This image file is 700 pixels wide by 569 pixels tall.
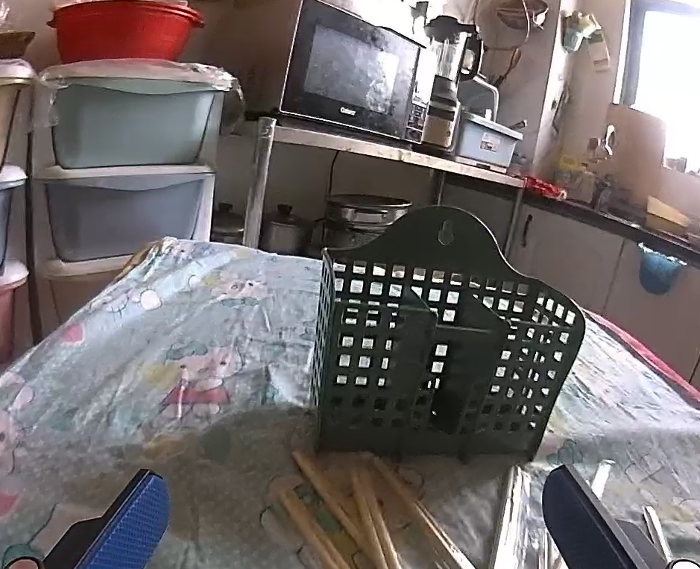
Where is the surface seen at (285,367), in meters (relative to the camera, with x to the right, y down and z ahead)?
(-0.055, 0.070, 0.389)

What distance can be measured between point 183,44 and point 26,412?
0.731 meters

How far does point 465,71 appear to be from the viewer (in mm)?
1257

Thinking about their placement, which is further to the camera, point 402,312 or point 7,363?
point 7,363

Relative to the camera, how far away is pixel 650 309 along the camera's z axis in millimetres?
1351

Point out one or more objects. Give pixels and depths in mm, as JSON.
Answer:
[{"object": "dark green lattice utensil holder", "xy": [441, 354], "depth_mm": 284}, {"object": "pale blue cartoon-print cloth", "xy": [112, 443], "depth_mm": 253}]

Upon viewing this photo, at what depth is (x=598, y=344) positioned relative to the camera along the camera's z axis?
0.615 meters

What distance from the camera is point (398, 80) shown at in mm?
1047

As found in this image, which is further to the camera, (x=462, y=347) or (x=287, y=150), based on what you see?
(x=287, y=150)

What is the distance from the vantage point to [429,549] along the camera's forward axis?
21.6 centimetres

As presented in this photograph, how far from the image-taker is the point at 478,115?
54.28 inches

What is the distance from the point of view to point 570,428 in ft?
1.145

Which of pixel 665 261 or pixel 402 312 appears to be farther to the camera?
pixel 665 261

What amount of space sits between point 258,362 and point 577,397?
319 mm

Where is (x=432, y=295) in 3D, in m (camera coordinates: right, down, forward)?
(0.061, 0.008, 0.342)

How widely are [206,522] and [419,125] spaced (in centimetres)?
112.3

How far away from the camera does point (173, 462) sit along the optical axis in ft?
0.815

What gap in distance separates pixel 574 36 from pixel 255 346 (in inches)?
83.80
